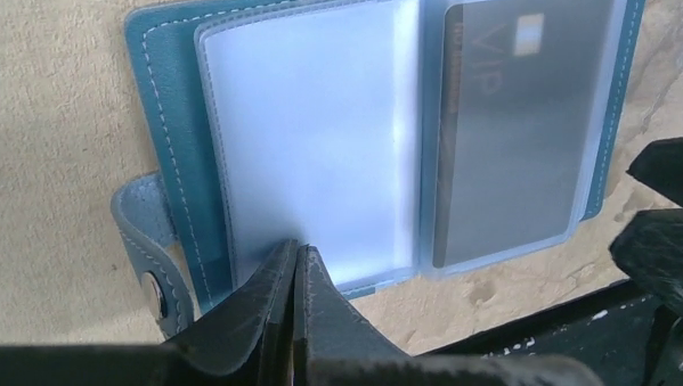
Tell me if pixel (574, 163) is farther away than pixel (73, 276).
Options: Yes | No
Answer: Yes
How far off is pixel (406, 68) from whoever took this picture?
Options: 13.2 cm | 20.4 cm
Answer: 13.2 cm
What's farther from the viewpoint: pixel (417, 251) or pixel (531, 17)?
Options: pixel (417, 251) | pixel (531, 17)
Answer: pixel (417, 251)
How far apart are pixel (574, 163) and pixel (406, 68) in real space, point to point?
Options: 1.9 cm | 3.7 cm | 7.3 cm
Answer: 7.3 cm
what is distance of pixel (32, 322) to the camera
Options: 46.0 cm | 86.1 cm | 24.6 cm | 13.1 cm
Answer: 13.1 cm
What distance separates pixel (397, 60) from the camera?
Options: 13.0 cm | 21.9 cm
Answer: 13.0 cm
